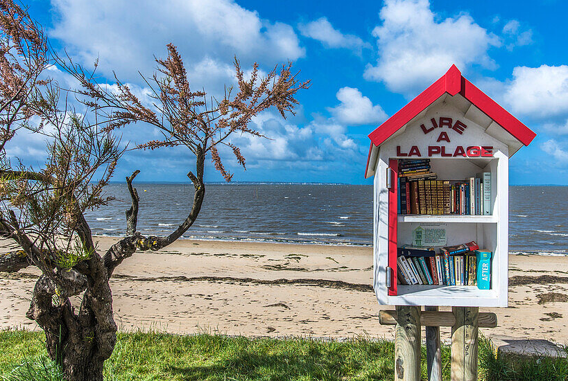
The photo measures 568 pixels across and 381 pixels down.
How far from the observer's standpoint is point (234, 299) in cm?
1027

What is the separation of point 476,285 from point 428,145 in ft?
4.67

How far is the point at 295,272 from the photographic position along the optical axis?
1407 cm

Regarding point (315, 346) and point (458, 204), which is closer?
point (458, 204)

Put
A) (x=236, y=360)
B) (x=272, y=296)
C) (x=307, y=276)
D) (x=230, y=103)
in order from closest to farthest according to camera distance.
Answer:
1. (x=230, y=103)
2. (x=236, y=360)
3. (x=272, y=296)
4. (x=307, y=276)

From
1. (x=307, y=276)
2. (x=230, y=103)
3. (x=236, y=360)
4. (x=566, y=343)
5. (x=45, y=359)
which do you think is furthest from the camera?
(x=307, y=276)

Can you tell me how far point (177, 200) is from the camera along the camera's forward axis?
2820 inches

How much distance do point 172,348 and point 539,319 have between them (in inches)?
302

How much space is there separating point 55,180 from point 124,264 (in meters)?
13.8

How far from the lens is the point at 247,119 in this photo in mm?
3166

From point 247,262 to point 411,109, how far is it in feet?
44.9

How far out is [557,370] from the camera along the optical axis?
4.44m

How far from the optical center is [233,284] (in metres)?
12.2

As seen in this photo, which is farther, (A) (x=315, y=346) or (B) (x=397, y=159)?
(A) (x=315, y=346)

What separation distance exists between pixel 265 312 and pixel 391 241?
622 cm

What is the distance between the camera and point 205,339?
5.96m

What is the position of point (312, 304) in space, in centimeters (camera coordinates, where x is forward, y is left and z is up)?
(970, -73, -286)

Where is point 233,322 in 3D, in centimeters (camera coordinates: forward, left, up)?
(827, 106, -280)

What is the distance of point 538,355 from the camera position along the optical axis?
203 inches

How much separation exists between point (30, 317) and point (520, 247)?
894 inches

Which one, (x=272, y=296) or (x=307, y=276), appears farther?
(x=307, y=276)

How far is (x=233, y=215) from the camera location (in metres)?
40.7

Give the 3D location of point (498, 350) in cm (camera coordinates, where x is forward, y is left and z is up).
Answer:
(484, -276, -206)
